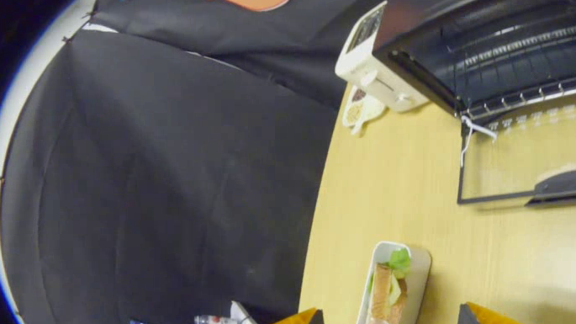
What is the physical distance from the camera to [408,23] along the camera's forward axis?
0.210 meters

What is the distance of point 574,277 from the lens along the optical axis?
0.119 m

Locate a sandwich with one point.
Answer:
(385,314)

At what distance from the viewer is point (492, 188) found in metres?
0.248

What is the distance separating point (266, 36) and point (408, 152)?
2.026 feet

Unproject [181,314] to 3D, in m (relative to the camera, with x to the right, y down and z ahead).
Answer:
(-0.429, 0.544, 0.773)

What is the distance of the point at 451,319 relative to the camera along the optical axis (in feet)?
0.717

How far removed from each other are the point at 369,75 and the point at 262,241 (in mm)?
716

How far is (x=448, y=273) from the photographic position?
25.3 cm

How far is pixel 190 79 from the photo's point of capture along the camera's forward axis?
2.874 ft

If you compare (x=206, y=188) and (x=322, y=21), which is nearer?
(x=322, y=21)

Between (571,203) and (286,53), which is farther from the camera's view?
(286,53)

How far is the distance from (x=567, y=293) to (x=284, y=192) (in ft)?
2.812

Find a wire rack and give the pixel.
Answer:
(559, 89)

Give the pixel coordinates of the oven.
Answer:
[534,31]

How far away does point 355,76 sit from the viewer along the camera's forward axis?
39.3cm

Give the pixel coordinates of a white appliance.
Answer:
[374,62]

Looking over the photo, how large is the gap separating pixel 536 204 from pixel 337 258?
0.364 metres

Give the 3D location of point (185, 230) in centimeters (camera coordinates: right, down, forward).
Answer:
(-35.0, 22.5, 83.8)

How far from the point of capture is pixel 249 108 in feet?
3.038

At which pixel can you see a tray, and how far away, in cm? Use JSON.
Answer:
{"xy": [419, 285], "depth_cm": 26.7}

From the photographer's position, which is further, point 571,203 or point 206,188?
point 206,188
